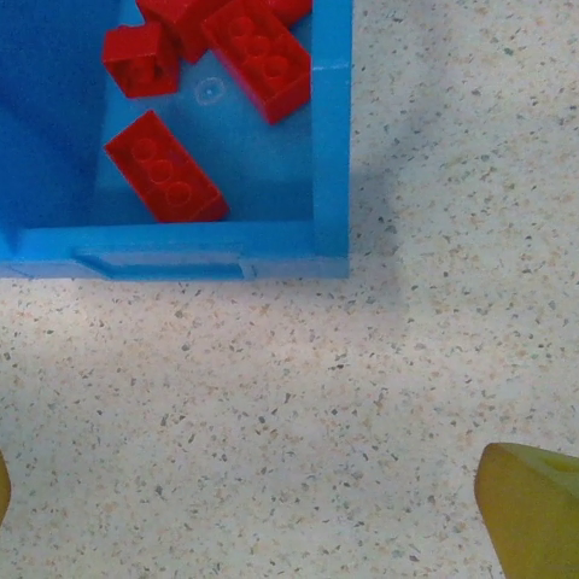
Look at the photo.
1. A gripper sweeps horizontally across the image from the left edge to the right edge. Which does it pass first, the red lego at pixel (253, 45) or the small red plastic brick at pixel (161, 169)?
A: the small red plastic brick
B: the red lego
A: the small red plastic brick
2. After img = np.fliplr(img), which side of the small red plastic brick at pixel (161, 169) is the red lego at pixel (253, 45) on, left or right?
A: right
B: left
B: left
